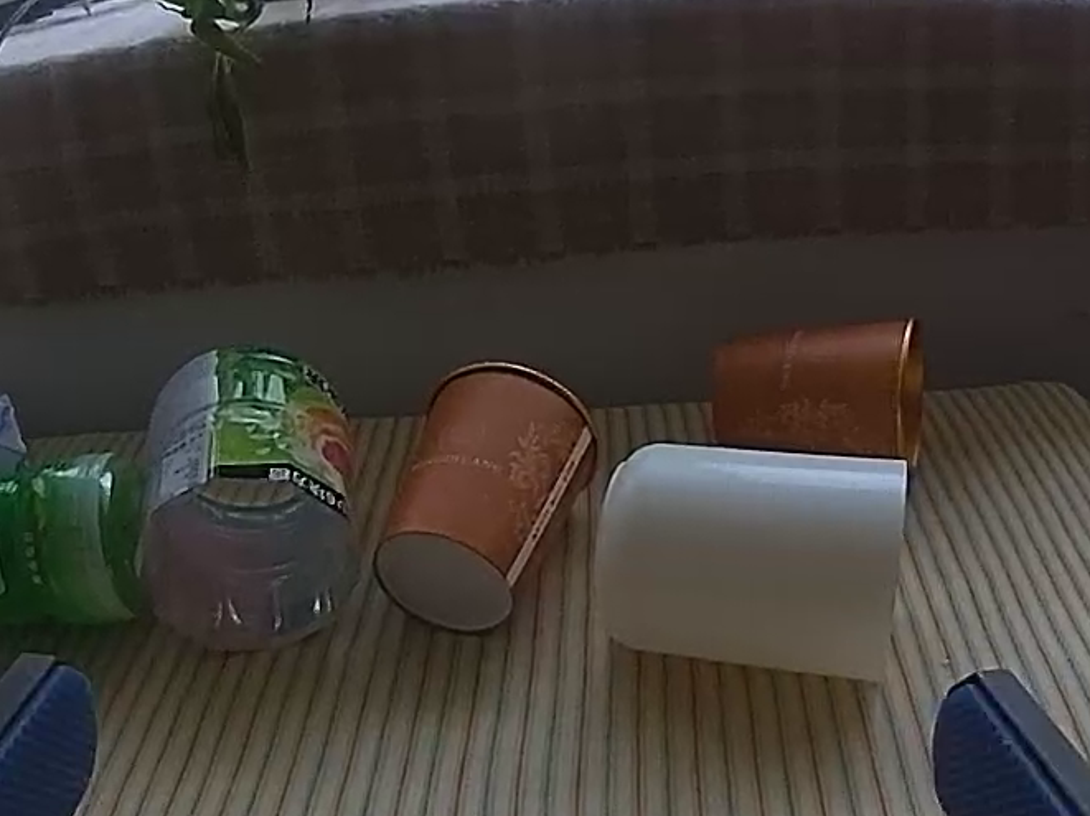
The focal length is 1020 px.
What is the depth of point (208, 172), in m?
0.51
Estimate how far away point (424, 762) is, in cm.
31.0
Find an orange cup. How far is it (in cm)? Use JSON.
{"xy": [502, 454], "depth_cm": 36.9}
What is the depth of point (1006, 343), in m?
0.54
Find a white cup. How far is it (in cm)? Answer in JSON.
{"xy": [749, 558], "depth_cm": 30.4}
